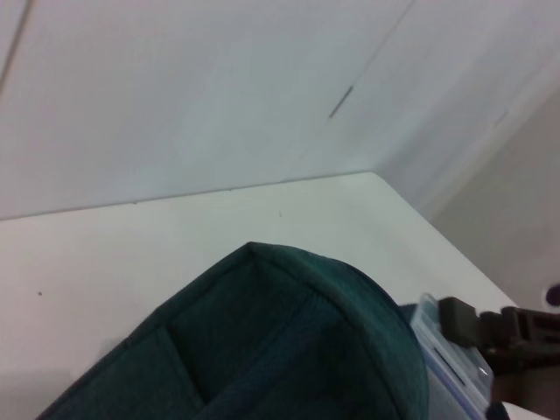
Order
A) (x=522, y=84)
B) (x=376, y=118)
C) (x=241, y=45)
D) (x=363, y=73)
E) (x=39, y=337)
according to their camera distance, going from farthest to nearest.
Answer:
(x=522, y=84) → (x=376, y=118) → (x=363, y=73) → (x=241, y=45) → (x=39, y=337)

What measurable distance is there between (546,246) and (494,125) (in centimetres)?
45.7

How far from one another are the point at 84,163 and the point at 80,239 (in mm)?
62

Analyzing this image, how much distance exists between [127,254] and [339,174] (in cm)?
43.1

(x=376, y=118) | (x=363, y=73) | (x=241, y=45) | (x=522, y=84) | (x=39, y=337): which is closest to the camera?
(x=39, y=337)

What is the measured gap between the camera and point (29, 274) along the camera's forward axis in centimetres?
36.8

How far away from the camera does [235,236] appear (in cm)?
53.6

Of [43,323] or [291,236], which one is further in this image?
[291,236]

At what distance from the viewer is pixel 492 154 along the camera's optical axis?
57.20 inches

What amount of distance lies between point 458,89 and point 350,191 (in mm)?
234

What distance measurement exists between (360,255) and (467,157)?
73.1cm

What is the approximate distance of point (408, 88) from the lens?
684mm

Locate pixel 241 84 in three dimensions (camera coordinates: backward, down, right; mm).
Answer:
(-444, -107, -27)

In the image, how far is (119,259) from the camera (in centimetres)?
42.4

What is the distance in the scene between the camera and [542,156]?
4.657 feet

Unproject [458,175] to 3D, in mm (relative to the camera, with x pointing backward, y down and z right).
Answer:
(-1371, -95, 472)

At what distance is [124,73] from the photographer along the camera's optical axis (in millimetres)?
350

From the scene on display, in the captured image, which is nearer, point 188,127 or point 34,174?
point 34,174

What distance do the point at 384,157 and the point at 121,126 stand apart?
0.552 meters

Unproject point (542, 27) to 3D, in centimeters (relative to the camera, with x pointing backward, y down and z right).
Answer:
(-84.7, -29.2, 42.3)

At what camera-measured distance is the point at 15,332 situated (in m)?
0.330

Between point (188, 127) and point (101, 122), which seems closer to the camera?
point (101, 122)

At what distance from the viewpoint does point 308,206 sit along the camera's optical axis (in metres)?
0.671
